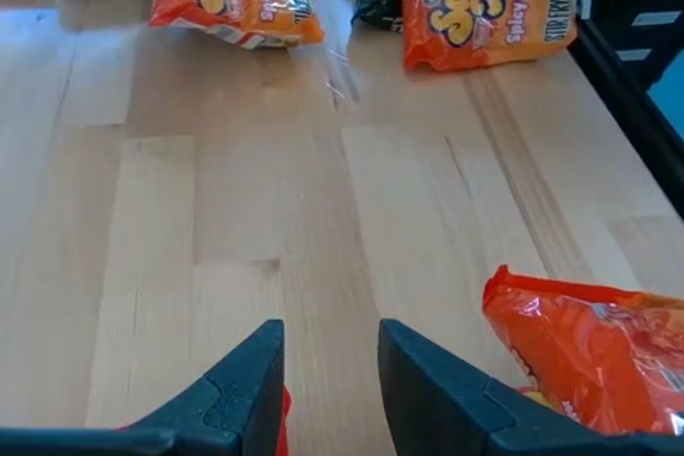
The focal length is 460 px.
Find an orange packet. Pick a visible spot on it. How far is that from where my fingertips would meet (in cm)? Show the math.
Where the fingertips would meet: at (329, 336), depth ≈ 11.0 cm
Orange packet: at (466, 34), depth ≈ 31.3 cm
Forward = object depth - fingertip depth = 31.3 - 11.0 = 20.3 cm
Right of the fingertips ≈ 11.4 cm
Down from the fingertips ≈ -17.4 cm
Distance = √(forward² + right² + down²) = √(20.3² + 11.4² + (-17.4)²) = 29.1 cm
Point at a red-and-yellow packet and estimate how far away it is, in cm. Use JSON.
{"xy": [621, 351], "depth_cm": 13.5}
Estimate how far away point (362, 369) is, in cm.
21.6
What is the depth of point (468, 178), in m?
0.28
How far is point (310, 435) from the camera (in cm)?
20.1
